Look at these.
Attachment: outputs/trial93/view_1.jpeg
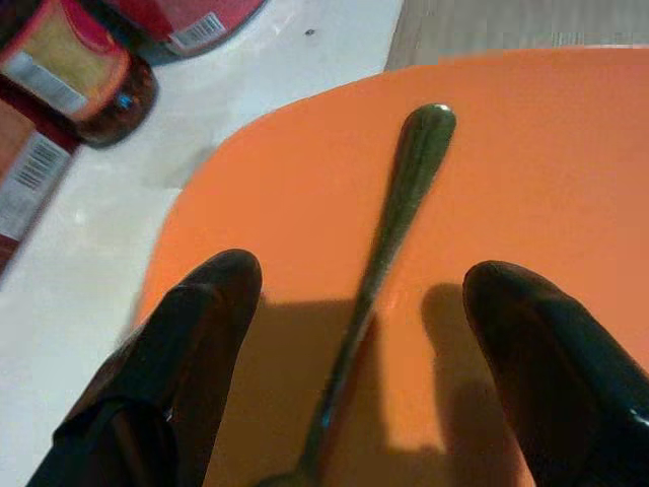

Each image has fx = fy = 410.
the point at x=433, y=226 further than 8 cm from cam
yes
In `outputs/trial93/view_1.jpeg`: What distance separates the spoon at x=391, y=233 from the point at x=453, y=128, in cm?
approx. 4.1 cm
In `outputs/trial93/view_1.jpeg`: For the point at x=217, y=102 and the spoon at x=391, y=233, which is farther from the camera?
the point at x=217, y=102
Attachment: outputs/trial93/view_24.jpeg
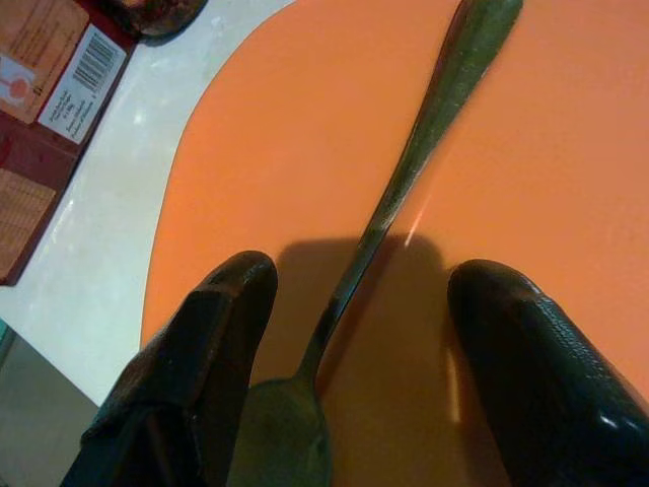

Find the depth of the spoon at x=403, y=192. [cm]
approx. 11.2 cm
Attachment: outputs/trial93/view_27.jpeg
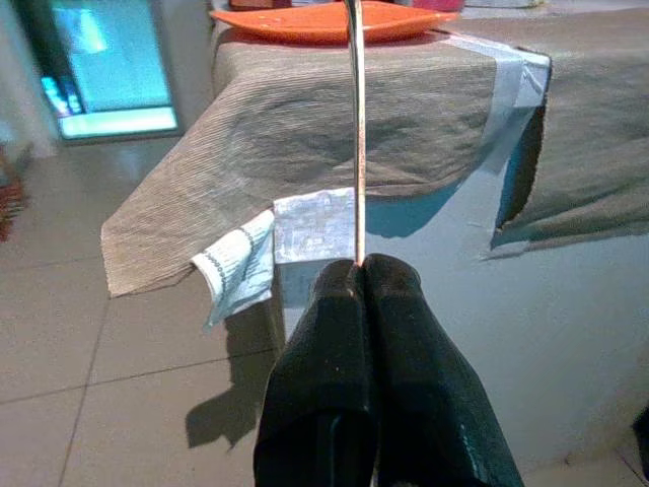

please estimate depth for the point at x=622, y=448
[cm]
approx. 84.2 cm
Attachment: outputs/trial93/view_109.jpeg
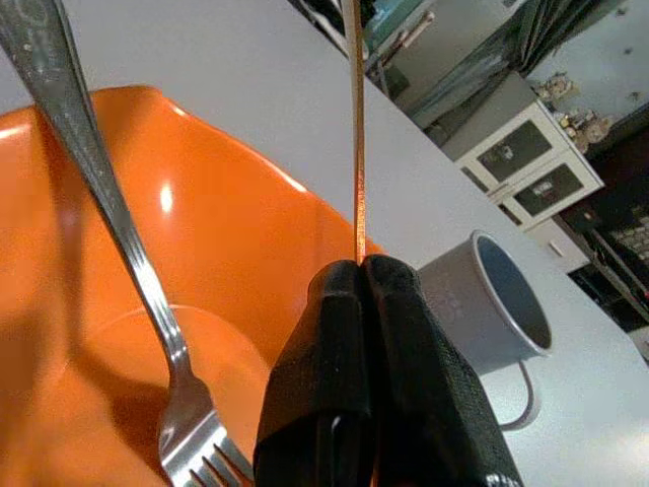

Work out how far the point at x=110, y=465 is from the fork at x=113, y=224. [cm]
approx. 7.4 cm
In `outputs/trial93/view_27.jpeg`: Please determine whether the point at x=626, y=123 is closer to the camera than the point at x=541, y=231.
yes
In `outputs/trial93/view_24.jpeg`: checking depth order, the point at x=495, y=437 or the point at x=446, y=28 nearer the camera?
the point at x=495, y=437
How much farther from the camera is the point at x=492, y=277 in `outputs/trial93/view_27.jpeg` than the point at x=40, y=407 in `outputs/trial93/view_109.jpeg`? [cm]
31.7 cm
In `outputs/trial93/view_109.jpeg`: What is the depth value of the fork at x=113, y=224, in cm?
approx. 10.9 cm
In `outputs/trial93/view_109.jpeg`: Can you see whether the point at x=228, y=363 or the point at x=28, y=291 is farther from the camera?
the point at x=228, y=363
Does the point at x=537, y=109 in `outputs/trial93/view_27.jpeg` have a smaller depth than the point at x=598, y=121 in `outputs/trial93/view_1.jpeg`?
no
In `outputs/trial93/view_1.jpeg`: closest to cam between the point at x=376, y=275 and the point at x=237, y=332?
the point at x=237, y=332
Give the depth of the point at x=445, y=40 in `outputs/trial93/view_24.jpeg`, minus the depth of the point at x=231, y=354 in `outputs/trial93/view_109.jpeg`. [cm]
-5.6 cm
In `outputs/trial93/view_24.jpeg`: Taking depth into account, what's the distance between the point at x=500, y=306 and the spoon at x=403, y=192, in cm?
approx. 4.2 cm
